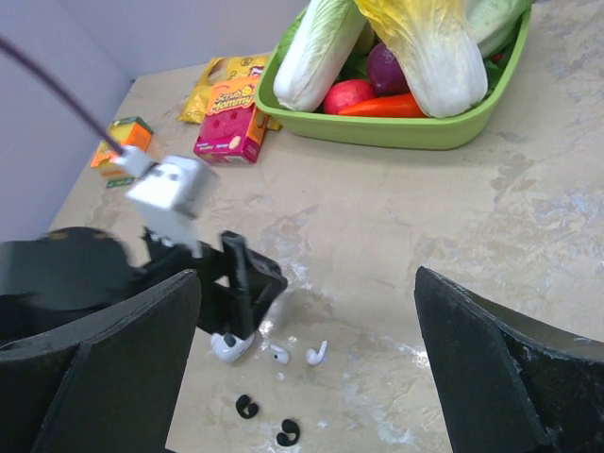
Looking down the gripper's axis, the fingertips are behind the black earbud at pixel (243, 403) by 37 millimeters.
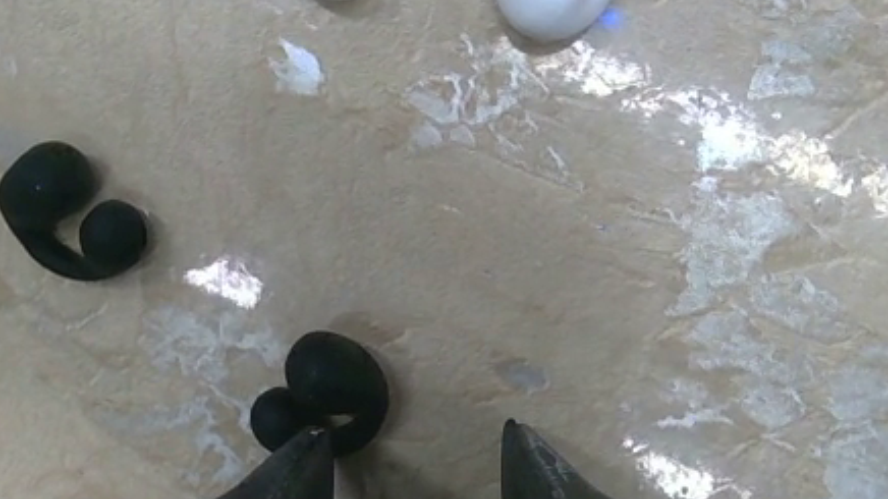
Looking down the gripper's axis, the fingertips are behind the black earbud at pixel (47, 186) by 32 millimeters.
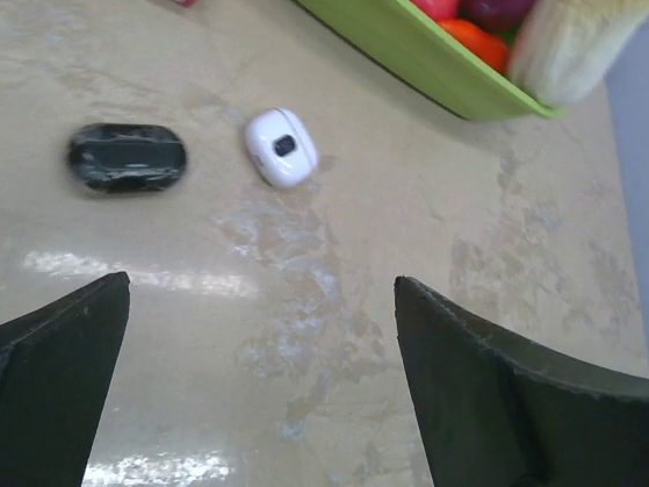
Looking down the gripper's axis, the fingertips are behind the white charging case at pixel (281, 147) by 154 millimeters.
